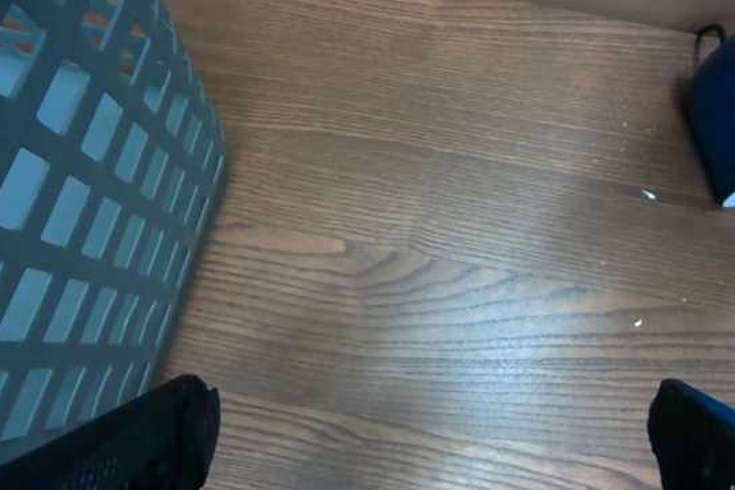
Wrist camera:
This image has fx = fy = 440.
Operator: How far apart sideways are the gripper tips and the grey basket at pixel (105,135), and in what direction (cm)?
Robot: 13.0 centimetres to the left.
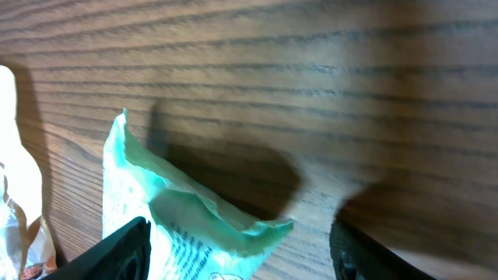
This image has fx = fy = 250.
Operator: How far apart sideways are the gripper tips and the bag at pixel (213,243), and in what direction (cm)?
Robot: 1.1 centimetres to the left.
